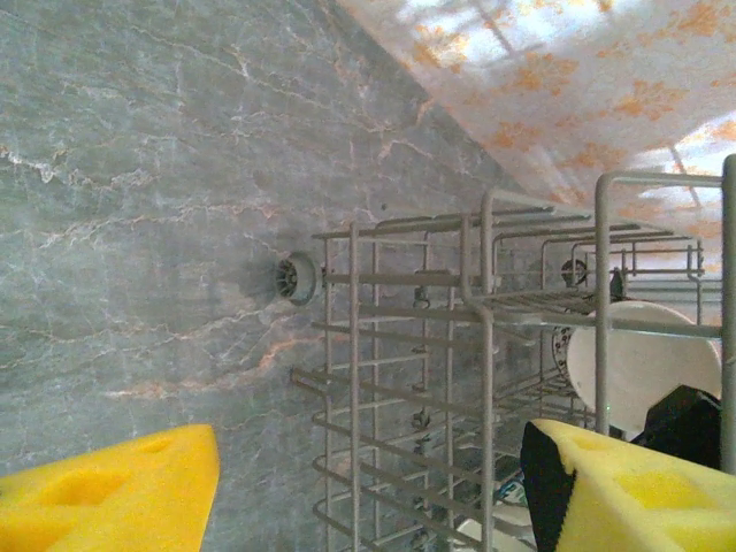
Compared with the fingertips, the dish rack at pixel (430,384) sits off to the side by 5.9 cm to the right.
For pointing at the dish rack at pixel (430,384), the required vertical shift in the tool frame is down.
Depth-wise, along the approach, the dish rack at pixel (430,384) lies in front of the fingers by 27.3 cm.
